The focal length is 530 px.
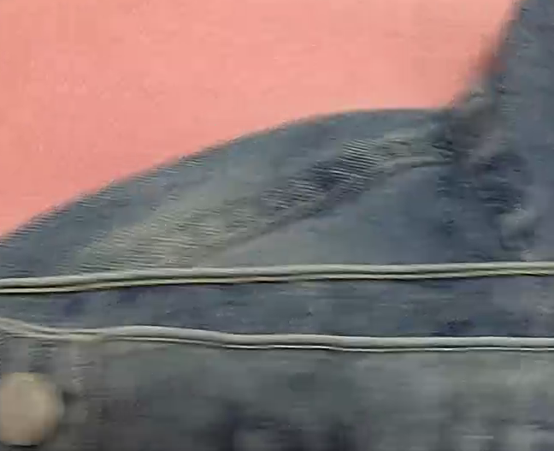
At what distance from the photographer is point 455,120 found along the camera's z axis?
0.144m

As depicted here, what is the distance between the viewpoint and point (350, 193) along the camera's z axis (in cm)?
13.2

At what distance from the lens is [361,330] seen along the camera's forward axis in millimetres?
115

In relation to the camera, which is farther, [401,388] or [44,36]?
[44,36]

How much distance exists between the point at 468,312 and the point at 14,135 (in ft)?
0.480

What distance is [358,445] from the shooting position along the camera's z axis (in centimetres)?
10.3

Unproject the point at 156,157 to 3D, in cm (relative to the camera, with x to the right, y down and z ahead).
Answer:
(-3.5, -2.1, 15.1)

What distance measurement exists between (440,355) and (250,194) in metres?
0.060

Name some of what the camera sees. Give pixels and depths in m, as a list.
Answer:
- denim jacket (357,327): 0.115 m
- metal button (26,408): 0.108 m
- pink bed (272,10): 0.180 m

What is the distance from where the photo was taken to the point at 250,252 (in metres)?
0.125

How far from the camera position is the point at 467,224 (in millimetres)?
127

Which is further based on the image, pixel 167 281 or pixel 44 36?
pixel 44 36

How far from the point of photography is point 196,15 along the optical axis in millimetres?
179

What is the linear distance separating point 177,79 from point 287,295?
8.6 cm

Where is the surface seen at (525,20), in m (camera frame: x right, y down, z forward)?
(0.080, -0.076, 0.160)

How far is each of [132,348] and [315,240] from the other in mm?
50

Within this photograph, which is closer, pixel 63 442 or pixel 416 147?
pixel 63 442

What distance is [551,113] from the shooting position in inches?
5.47
